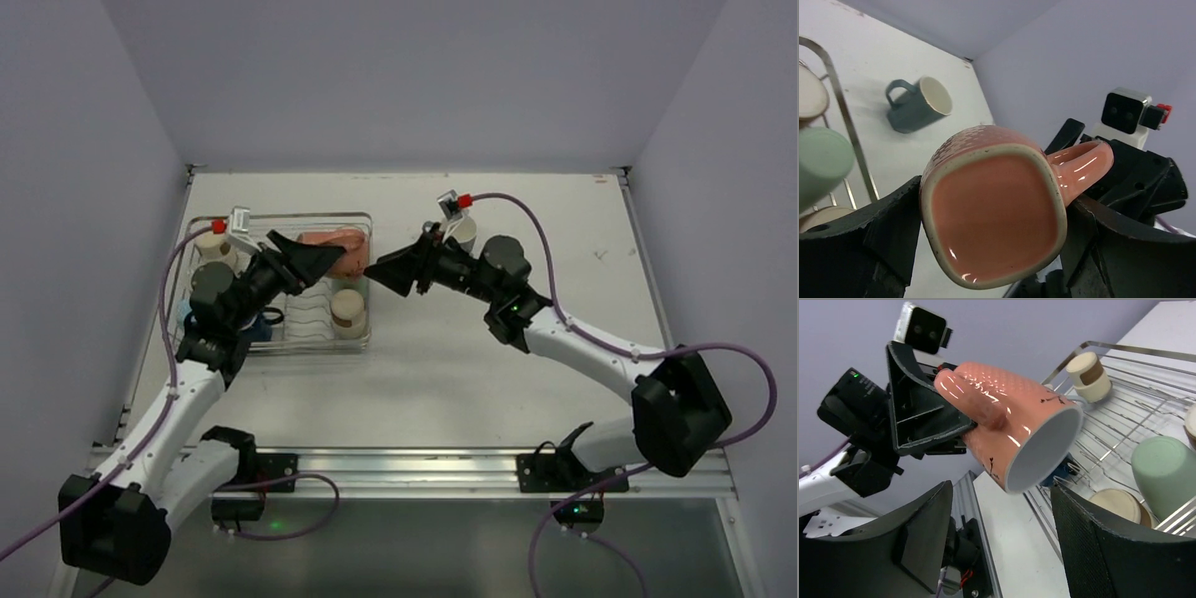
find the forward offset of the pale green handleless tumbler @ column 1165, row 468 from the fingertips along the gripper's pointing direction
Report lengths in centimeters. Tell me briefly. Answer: 6.2 centimeters forward.
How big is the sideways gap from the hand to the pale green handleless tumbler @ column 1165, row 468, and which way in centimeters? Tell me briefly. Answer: Close to 16.5 centimeters to the right.
